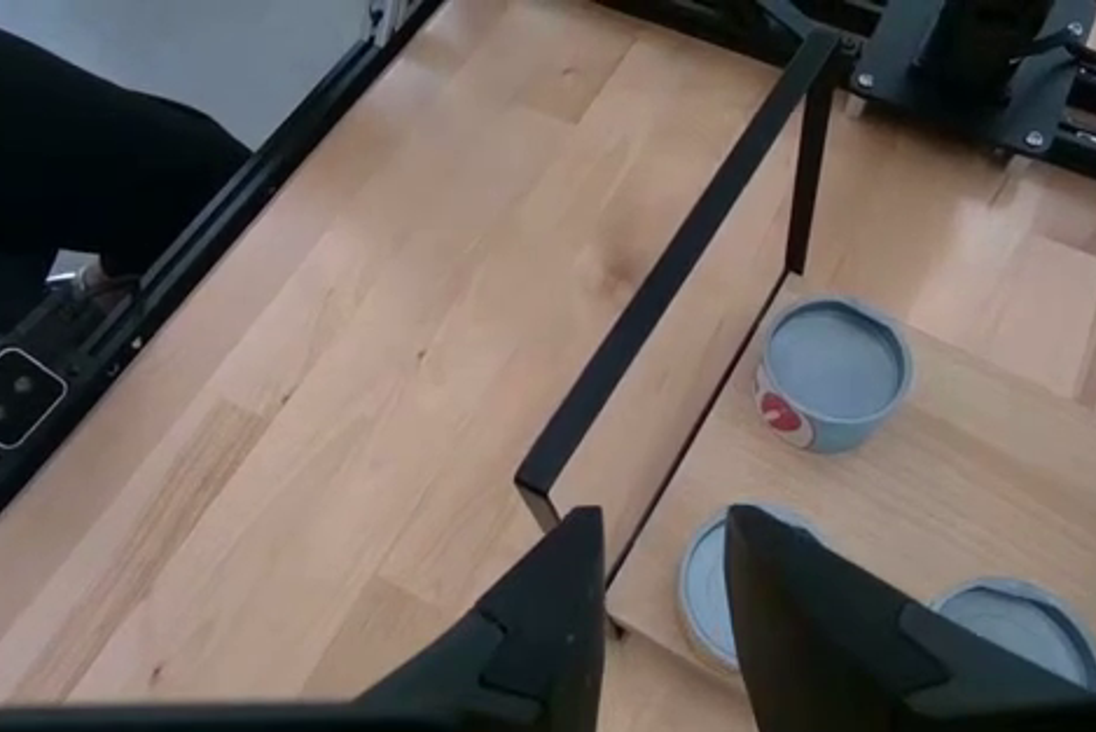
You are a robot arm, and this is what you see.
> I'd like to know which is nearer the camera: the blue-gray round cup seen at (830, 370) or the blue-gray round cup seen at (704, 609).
blue-gray round cup seen at (704, 609)
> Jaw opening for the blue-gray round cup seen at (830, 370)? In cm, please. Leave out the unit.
6.1
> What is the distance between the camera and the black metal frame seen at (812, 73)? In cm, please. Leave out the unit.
25.3
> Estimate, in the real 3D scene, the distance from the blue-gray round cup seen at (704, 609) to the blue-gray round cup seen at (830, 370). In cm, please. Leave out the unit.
12.2
